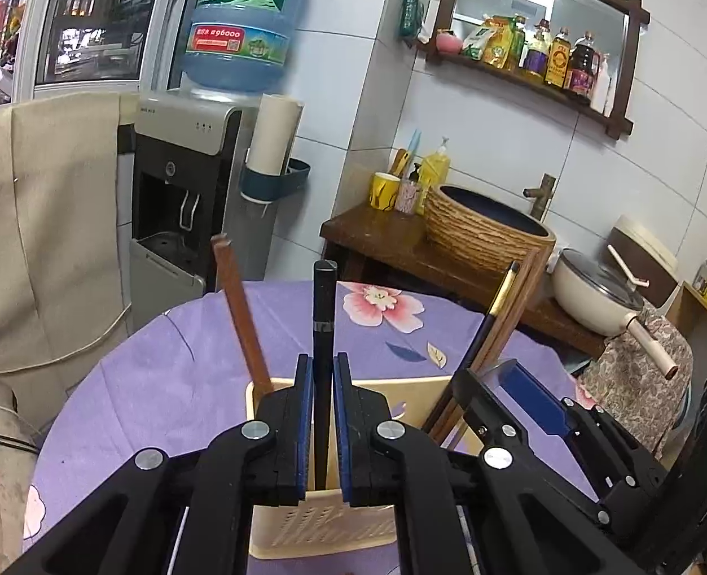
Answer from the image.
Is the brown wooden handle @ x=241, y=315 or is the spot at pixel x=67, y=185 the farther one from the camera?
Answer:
the spot at pixel x=67, y=185
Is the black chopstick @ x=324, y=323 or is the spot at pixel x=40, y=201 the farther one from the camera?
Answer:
the spot at pixel x=40, y=201
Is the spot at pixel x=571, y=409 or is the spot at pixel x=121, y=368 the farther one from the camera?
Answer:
the spot at pixel x=121, y=368
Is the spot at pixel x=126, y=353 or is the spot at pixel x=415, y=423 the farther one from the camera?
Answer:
the spot at pixel x=126, y=353
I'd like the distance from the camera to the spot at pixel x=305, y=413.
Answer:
8.8 cm
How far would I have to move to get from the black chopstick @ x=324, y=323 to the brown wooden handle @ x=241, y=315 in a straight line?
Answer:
5.1 cm
